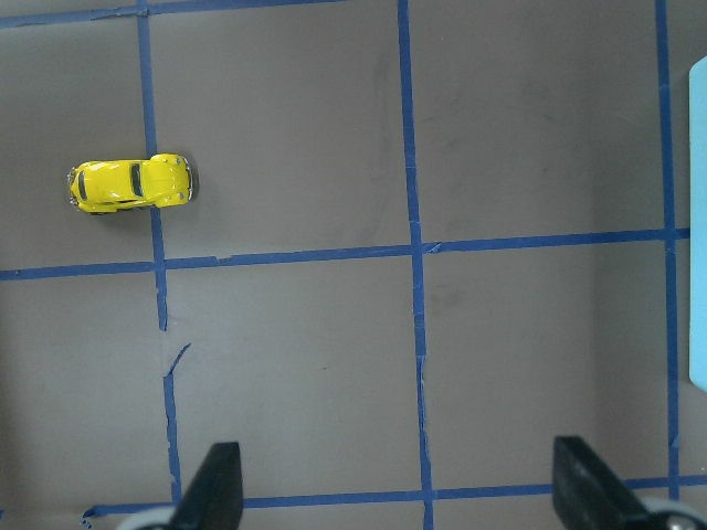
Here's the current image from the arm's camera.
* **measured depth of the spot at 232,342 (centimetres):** 49.6
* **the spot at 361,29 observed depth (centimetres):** 47.5
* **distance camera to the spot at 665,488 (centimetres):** 49.7
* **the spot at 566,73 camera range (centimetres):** 47.4
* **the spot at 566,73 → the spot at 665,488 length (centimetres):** 41.2
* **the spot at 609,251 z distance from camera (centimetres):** 48.3
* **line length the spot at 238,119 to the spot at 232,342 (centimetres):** 21.4
